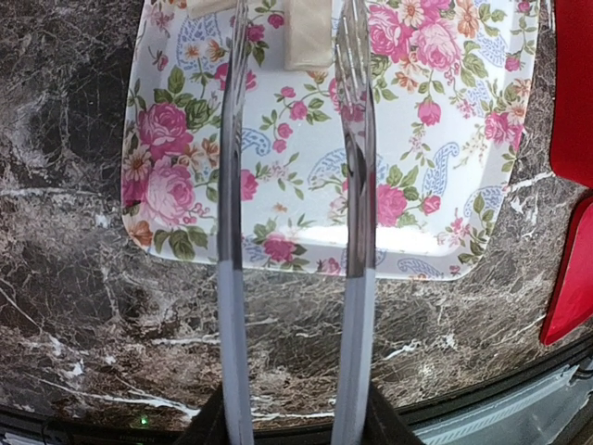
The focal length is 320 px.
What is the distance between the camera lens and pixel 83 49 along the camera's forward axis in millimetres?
117

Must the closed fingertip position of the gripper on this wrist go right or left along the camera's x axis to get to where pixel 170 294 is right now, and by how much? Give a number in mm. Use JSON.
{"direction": "left", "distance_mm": 71}

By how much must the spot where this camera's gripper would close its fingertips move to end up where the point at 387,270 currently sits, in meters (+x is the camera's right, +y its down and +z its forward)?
(0.054, -0.028, 0.081)

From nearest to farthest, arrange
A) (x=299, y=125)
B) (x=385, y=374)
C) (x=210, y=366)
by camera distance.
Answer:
(x=299, y=125), (x=210, y=366), (x=385, y=374)

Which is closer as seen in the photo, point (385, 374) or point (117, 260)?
point (117, 260)

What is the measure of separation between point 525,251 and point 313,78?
22.1 centimetres

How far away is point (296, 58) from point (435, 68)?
0.266 ft

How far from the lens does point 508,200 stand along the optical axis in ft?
0.63

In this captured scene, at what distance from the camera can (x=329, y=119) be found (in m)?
0.15

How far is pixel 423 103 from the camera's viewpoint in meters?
0.15

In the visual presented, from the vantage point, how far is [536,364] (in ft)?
0.99

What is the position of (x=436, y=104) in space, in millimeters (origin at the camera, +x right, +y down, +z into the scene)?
(81, -65, 153)

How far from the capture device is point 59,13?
0.11 metres

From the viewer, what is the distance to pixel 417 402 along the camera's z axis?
0.26 metres

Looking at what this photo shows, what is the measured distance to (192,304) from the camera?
177mm

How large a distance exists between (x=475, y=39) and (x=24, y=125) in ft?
0.84

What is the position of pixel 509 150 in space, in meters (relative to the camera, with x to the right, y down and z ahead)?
(0.135, -0.045, 0.160)

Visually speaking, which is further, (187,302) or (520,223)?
(520,223)

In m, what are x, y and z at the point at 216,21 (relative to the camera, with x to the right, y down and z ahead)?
(-0.033, -0.091, 0.121)

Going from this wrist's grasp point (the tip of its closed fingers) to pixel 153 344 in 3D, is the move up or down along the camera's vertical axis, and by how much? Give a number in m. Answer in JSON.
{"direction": "down", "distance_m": 0.024}

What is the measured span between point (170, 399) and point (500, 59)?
327 millimetres

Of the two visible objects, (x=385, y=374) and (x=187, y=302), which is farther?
(x=385, y=374)

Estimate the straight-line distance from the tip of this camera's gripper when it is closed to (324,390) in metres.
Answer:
0.16

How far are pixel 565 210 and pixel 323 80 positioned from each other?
0.25m

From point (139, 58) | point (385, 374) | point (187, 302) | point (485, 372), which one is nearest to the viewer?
point (139, 58)

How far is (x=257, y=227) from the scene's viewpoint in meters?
0.16

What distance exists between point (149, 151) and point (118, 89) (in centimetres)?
3.6
